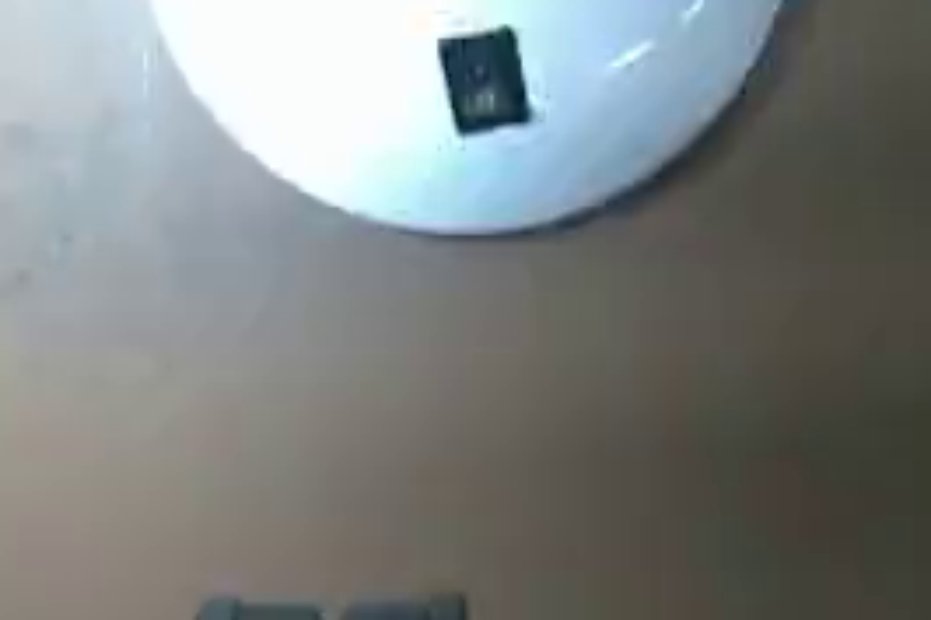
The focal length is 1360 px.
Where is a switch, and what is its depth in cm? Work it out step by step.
Position in the image: (484, 82)
Opposite edges: (474, 33), (494, 126)
Apparent size = √((494 - 474)² + (126 - 33)²) = 95 px
Real size ≈ 2.0 cm
Distance = focal length · real size / apparent size = 1360 · 2.0 / 95 = 28.6 cm
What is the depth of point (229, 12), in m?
0.292
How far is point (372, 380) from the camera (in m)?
0.309
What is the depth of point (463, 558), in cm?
31.3
